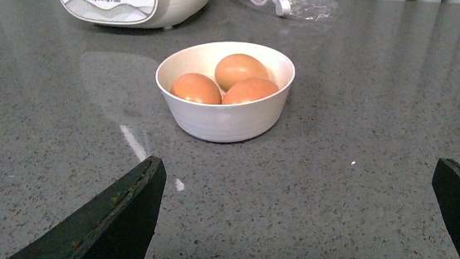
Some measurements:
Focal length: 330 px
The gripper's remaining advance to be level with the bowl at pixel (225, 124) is 13.0 cm.
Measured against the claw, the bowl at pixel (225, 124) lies left.
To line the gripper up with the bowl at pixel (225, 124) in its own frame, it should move 4.0 cm to the left and 7.7 cm down.
